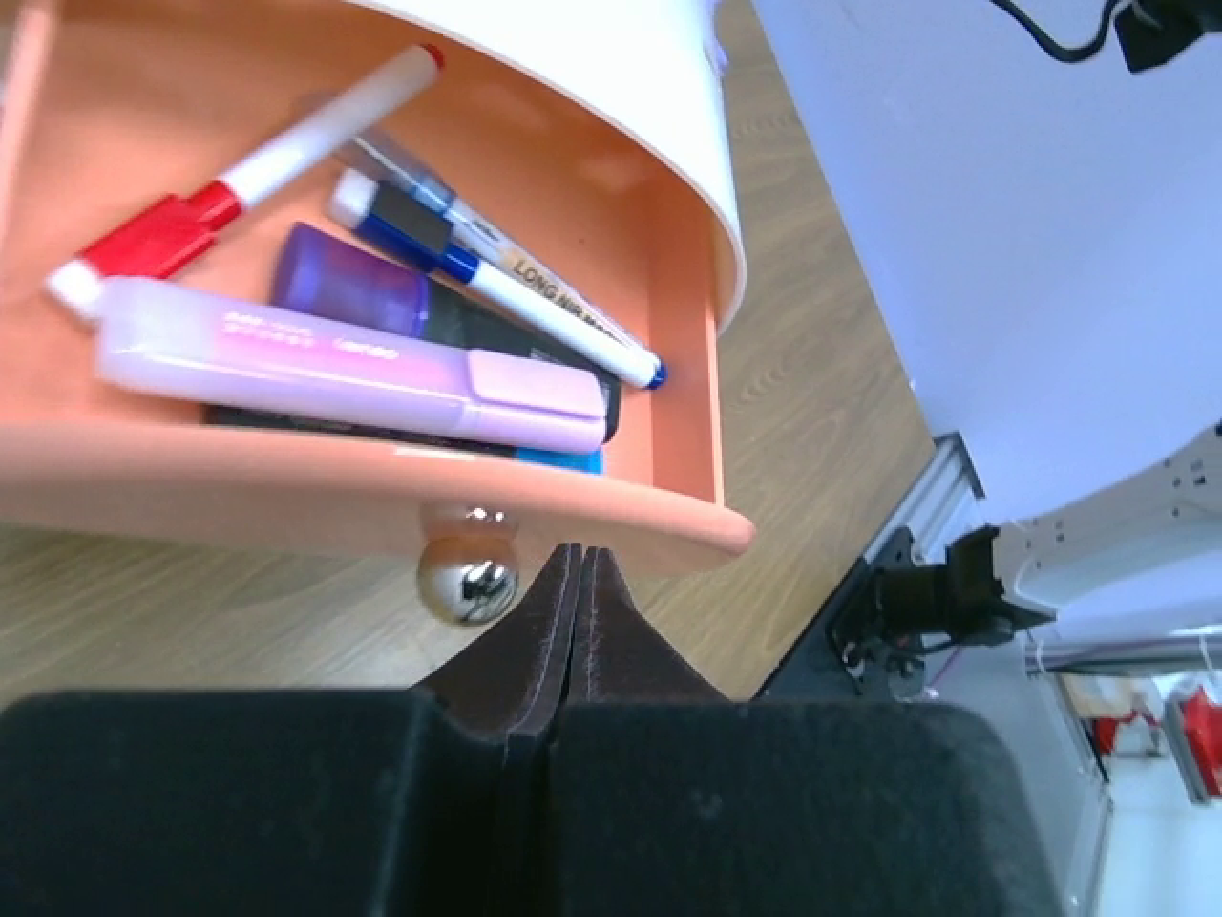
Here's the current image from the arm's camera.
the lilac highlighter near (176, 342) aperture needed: 21 millimetres
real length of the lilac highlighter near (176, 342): 115 millimetres
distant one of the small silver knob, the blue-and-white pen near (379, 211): The blue-and-white pen
